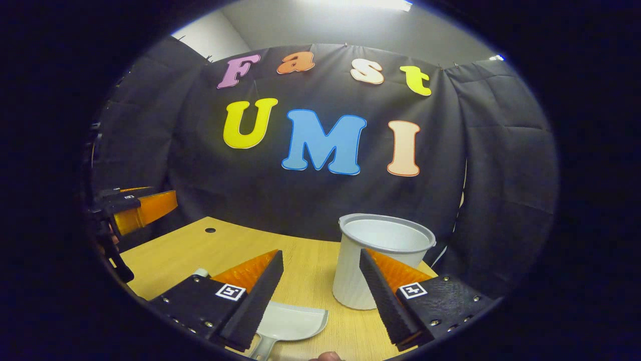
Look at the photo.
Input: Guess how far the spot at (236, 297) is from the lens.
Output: 2.4 in
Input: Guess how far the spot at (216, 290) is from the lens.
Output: 2.4 in
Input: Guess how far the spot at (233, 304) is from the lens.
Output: 2.1 in
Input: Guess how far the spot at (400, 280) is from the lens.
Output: 3.3 in
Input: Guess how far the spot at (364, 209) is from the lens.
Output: 23.6 in
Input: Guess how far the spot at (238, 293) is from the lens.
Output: 2.5 in
